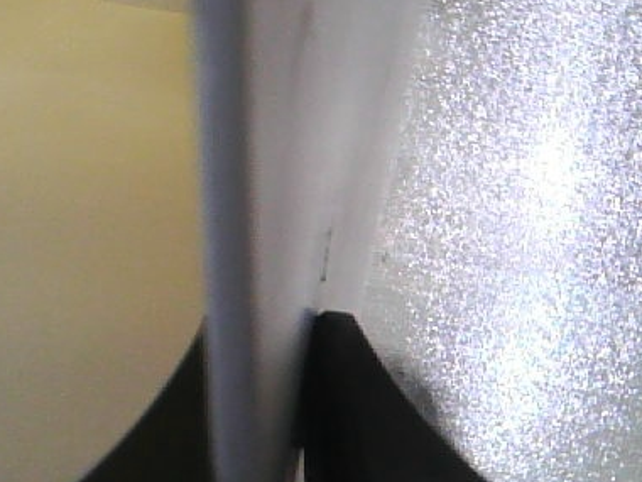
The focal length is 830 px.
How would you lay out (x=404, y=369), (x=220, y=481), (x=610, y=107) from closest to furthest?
(x=220, y=481) → (x=610, y=107) → (x=404, y=369)

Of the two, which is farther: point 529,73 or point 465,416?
point 465,416

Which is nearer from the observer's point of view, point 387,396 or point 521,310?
point 387,396

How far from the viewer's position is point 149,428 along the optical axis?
0.280 ft

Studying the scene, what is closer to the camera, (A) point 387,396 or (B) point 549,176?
(A) point 387,396

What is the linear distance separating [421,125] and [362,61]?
16.98 inches

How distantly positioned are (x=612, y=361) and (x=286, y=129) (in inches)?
21.59

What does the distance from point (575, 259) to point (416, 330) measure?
0.12 meters

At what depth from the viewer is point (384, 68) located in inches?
7.56

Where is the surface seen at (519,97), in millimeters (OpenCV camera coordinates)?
(126, -91, 532)

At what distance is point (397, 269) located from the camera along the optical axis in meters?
0.59

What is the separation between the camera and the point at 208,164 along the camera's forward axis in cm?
6.0

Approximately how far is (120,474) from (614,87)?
0.49 meters

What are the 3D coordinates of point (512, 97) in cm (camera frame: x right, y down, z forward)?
(12.2, -9.1, 53.2)

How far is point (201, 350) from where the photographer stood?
10.0 centimetres

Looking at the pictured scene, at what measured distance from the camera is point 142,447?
82 mm

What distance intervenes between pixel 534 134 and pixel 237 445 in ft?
1.58

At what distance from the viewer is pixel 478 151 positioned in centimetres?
55.0

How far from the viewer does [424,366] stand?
61.6 cm

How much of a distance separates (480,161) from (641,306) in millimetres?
137

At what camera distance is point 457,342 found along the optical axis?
0.60m

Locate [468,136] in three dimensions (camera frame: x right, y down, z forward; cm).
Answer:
(9.6, -6.9, 54.7)

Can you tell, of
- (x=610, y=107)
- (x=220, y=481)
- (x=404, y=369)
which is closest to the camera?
(x=220, y=481)
